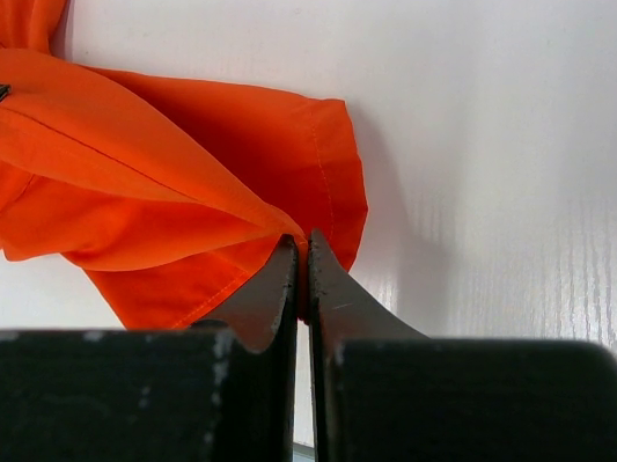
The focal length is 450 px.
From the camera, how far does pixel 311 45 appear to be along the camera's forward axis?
0.922 feet

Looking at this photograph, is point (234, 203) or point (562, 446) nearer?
point (562, 446)

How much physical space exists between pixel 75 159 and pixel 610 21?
0.945ft

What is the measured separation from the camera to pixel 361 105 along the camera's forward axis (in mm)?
262

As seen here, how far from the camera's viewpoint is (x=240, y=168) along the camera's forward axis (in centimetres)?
25.9

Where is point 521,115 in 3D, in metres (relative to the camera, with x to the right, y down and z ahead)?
(0.110, -0.060, 0.227)

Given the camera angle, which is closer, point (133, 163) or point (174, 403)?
point (174, 403)

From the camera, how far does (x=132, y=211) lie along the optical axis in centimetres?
27.5

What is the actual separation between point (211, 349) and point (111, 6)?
15.96 inches

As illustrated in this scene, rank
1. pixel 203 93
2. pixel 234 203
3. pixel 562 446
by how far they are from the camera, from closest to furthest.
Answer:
pixel 562 446, pixel 234 203, pixel 203 93

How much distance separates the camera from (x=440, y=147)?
24.2 cm

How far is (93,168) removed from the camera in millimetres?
243

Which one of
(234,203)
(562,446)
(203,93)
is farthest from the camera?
(203,93)

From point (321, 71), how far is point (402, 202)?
98mm

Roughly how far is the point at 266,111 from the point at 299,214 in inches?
2.58

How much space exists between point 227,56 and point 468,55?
159 mm

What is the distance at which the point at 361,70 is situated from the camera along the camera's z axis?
0.265 m

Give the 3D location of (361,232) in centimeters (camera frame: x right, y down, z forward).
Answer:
(3.0, -0.1, 24.3)

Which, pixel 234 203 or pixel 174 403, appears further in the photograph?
pixel 234 203

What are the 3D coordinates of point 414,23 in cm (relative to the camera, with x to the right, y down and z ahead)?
(6.3, -12.1, 25.6)

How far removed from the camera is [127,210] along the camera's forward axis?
27.6cm

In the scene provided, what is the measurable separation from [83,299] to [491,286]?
278mm

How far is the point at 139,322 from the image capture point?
0.271 meters
